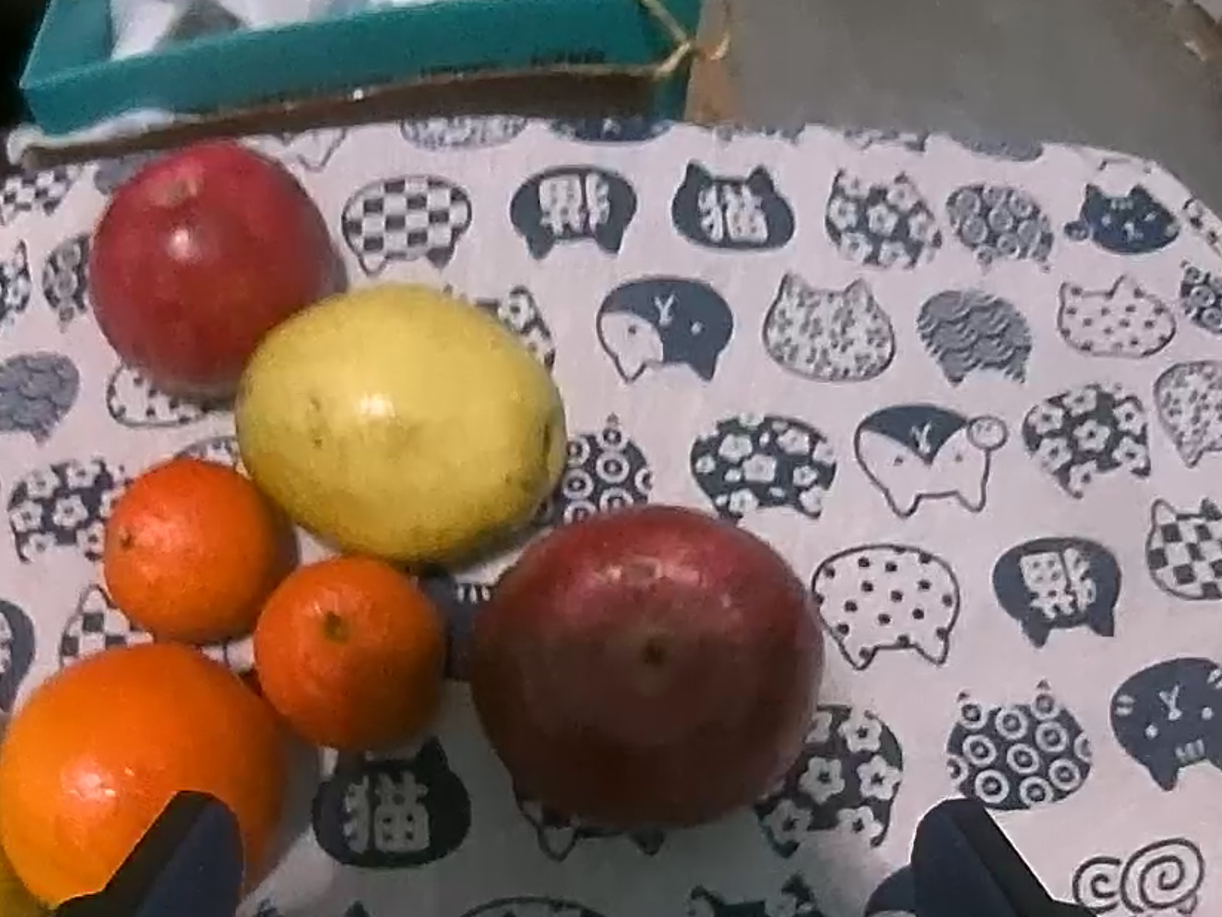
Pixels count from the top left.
Query: To move the fruit @ 396,417 onto the spot of the dark red apple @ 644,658 by the shortest path, which way does it go in the image, left or right?
Result: right
Query: A vertical partition drawn in the image halfway between the dark red apple and the orange @ 134,726 splits the picture in two. Which part holds the dark red apple: right or left?
Result: right
Query: If this image were projected onto a thin screen and watched from behind the screen, would the fruit @ 396,417 appear to the right or left of the orange @ 134,726?
Result: left
